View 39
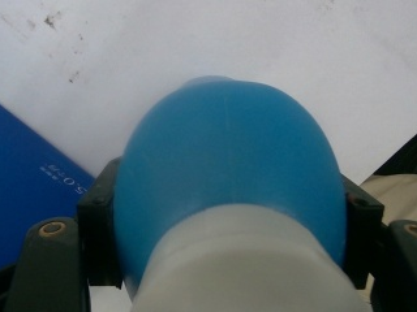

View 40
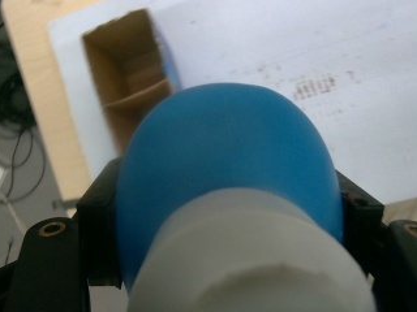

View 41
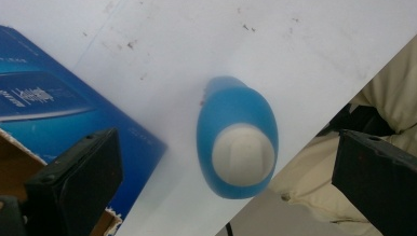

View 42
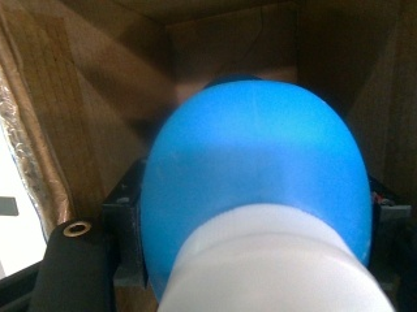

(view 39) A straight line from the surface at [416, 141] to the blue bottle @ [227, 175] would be 52 cm long.
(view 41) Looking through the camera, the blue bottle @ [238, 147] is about 11 cm away.
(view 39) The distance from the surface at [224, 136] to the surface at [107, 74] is 17 cm.
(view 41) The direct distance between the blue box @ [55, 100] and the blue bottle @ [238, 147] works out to 19 cm.
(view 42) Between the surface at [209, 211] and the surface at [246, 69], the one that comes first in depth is the surface at [209, 211].
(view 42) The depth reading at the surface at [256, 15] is 21 cm.
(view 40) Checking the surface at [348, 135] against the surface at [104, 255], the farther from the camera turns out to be the surface at [348, 135].
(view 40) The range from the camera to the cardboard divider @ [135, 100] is 41 cm.
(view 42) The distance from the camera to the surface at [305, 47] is 19 cm.
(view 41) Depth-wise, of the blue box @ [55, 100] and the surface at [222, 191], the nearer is the surface at [222, 191].
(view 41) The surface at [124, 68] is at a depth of 30 cm.
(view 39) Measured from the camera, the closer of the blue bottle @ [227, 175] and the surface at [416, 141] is the blue bottle @ [227, 175].
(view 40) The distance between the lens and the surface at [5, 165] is 125 cm.
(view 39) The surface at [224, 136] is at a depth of 7 cm.
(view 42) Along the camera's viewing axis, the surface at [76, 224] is 7 cm out.
